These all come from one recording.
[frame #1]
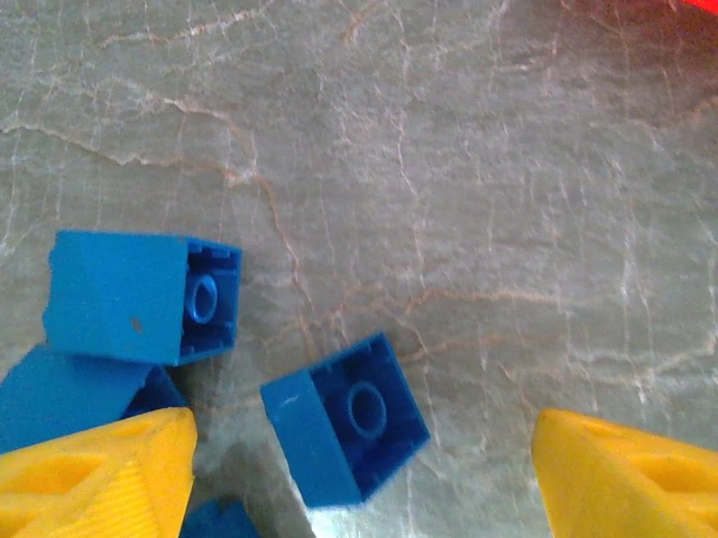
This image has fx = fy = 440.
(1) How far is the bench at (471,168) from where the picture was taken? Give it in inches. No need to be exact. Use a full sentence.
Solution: The bench at (471,168) lies at roughly 5 inches from the camera.
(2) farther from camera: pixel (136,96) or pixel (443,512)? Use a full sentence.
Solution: Given pixel (136,96) and pixel (443,512), the farther one from the lens is pixel (136,96).
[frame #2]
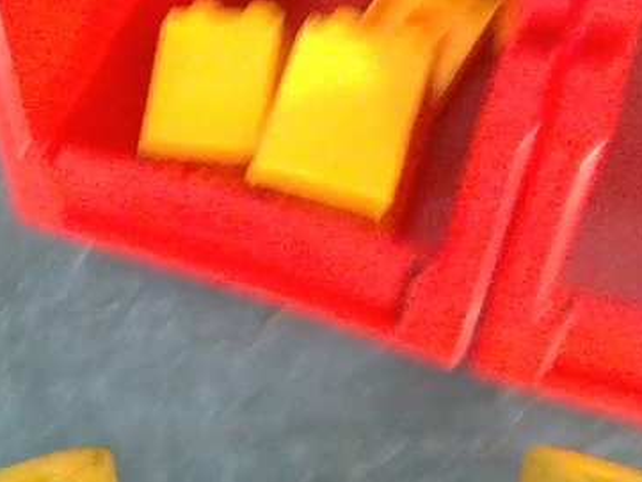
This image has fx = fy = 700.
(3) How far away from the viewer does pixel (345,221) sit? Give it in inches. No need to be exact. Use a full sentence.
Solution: From the lens, pixel (345,221) is about 6 inches away.
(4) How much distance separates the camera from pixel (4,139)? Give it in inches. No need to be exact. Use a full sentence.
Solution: The distance from the camera to pixel (4,139) is 6 inches.
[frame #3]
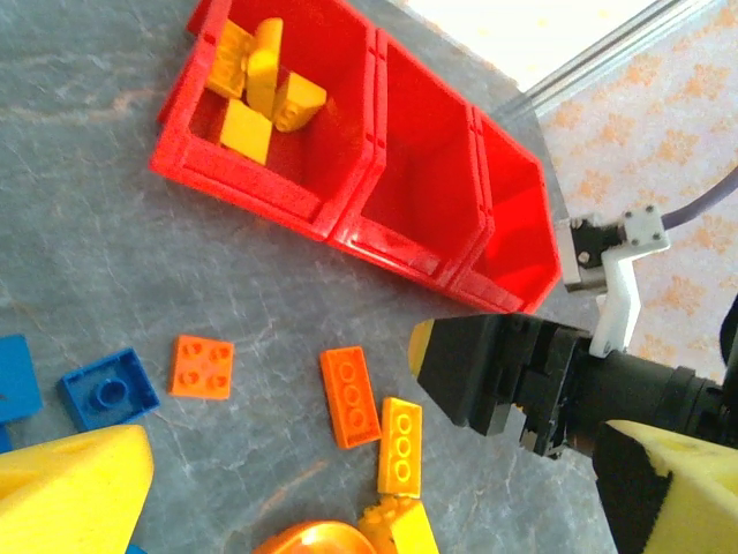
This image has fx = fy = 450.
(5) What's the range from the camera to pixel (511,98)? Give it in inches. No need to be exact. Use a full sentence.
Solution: Pixel (511,98) appears at a camera distance of 29 inches.
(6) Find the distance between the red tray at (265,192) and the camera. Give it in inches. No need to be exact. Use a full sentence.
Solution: The scene depth at the red tray at (265,192) is 11 inches.
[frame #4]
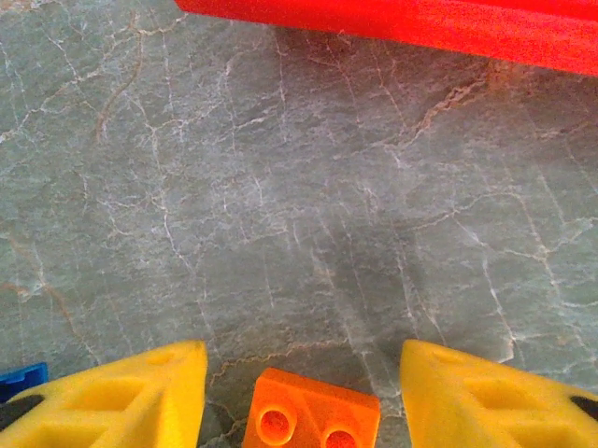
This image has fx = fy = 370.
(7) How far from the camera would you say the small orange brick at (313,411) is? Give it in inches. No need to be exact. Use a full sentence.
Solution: Measured from the camera, the small orange brick at (313,411) is 3 inches away.
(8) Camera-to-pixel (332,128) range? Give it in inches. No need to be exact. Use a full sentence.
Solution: Along the camera's viewing axis, pixel (332,128) is 4 inches out.
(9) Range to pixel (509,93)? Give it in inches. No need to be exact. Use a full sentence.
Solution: Measured from the camera, pixel (509,93) is 4 inches away.
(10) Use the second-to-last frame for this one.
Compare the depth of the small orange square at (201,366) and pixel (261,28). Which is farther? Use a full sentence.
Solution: Of the small orange square at (201,366) and pixel (261,28), the one farther from the camera is pixel (261,28).
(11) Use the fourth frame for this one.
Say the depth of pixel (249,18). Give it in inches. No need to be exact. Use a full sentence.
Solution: Pixel (249,18) has a depth from the camera of 3 inches.
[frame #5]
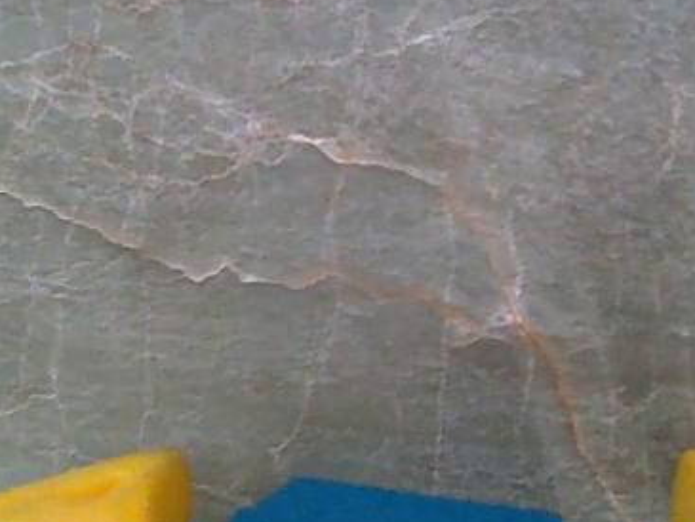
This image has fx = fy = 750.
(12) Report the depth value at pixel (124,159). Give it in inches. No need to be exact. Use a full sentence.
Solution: Pixel (124,159) appears at a camera distance of 5 inches.
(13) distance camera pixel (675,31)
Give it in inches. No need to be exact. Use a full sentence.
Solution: The scene depth at pixel (675,31) is 4 inches.
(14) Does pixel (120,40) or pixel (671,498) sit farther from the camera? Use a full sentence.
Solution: Depth comparison of pixel (120,40) and pixel (671,498): the farther is pixel (120,40).
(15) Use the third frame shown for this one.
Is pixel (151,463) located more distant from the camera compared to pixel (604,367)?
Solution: nope
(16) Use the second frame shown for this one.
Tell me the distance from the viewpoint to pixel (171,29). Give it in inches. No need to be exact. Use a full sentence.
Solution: Judging by eye, pixel (171,29) is 7 inches from the camera.
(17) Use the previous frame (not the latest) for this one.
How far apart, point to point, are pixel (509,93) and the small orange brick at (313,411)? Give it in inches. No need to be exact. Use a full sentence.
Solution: The 3D distance between pixel (509,93) and the small orange brick at (313,411) comes to 4 inches.
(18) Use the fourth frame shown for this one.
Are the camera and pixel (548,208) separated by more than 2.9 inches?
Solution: yep
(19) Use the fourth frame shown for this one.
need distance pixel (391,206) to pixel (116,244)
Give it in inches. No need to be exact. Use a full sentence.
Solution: A string stretched from pixel (391,206) to pixel (116,244) would measure 3 inches.
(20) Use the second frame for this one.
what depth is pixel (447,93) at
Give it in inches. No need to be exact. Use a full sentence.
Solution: The camera sees pixel (447,93) at a depth of 7 inches.
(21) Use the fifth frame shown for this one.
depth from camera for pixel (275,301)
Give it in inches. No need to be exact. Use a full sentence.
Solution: The depth of pixel (275,301) is 4 inches.
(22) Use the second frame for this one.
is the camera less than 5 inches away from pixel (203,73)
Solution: nope
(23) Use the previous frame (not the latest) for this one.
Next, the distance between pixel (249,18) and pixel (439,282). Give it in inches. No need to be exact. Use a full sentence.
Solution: distance from pixel (249,18) to pixel (439,282) is roughly 3 inches
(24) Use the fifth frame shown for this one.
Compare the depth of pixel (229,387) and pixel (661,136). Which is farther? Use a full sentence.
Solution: As for pixel (229,387) and pixel (661,136), the farther away is pixel (229,387).
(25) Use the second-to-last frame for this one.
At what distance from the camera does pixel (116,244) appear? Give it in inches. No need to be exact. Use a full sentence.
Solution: Pixel (116,244) has a depth from the camera of 4 inches.
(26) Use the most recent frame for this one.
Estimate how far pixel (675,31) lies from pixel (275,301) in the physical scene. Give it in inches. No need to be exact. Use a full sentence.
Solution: The real-world distance between pixel (275,301) and pixel (675,31) is approximately 3 inches.
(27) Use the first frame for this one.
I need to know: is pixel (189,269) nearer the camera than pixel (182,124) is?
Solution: yep
